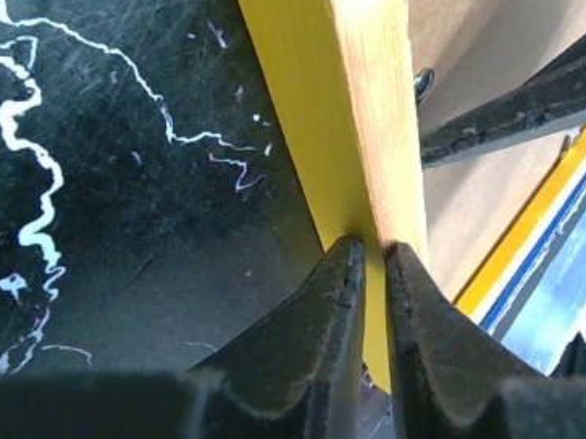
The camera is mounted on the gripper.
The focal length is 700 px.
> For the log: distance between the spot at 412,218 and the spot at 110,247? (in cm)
About 6.0 centimeters, straight-line.
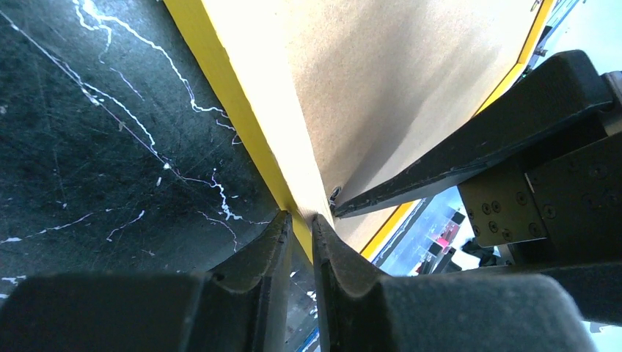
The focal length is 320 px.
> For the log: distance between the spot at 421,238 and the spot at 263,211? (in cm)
About 51.3 centimeters, straight-line.
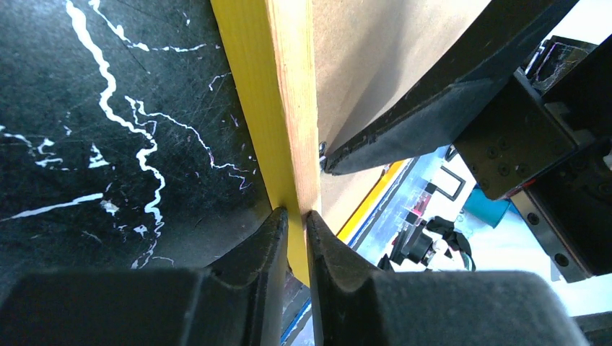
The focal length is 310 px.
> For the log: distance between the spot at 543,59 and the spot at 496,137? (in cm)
About 36.1 centimeters, straight-line.
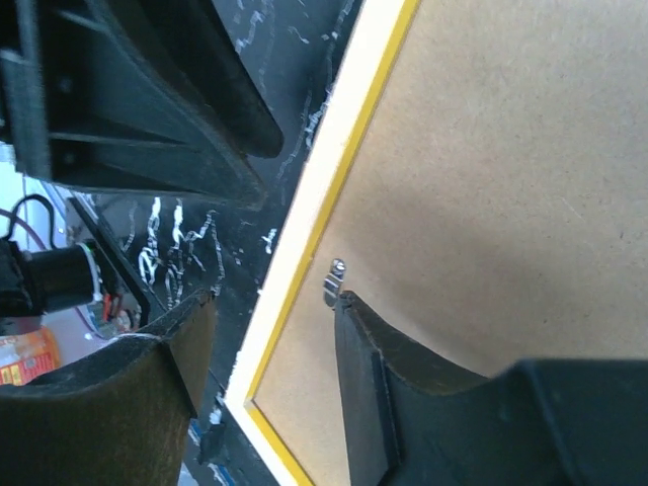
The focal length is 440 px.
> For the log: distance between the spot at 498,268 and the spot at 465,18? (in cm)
About 7.8 centimeters, straight-line.
